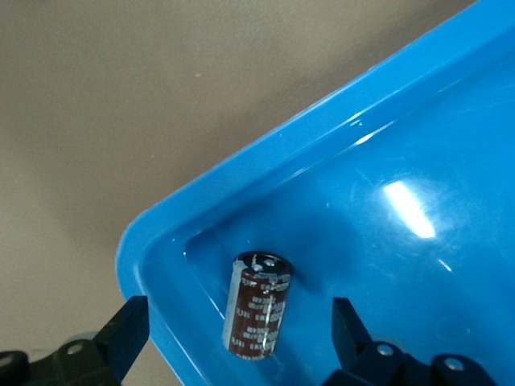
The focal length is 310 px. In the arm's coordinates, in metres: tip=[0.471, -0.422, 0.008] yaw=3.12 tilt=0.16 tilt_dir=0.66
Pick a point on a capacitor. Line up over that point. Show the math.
Capacitor: pixel (261, 275)
Where the gripper would land: (240, 314)
Gap right in the image ≈ 0.013 m
Gap up in the image ≈ 0.029 m
Image right, in the arm's axes = (cos(yaw), sin(yaw)) = (cos(3.12), sin(3.12)) = (-1.000, 0.022)
Image up, in the arm's axes = (-sin(yaw), cos(yaw)) = (-0.022, -1.000)
Move = gap right * image right + gap up * image up = 0.013 * (-1.000, 0.022) + 0.029 * (-0.022, -1.000) = (-0.014, -0.029) m
New position = tip + move = (0.471, -0.422) + (-0.014, -0.029) = (0.457, -0.451) m
Distance to move = sqrt((-0.014)^2 + (-0.029)^2) = 0.032 m
Lined up to begin with (within 0.02 m)? 0.032 >= 0.02, so no
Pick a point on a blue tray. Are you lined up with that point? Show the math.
Blue tray: pixel (381, 190)
Where the gripper would land: (240, 314)
Gap right in the image ≈ 0.071 m
Gap up in the image ≈ 0.065 m
Image right, in the arm's axes = (cos(yaw), sin(yaw)) = (cos(3.12), sin(3.12)) = (-1.000, 0.022)
Image up, in the arm's axes = (-sin(yaw), cos(yaw)) = (-0.022, -1.000)
Move = gap right * image right + gap up * image up = 0.071 * (-1.000, 0.022) + 0.065 * (-0.022, -1.000) = (-0.072, -0.063) m
New position = tip + move = (0.471, -0.422) + (-0.072, -0.063) = (0.399, -0.485) m
Distance to move = sqrt((-0.072)^2 + (-0.063)^2) = 0.096 m
Lined up (within 0.02 m)? 0.096 >= 0.02, so no
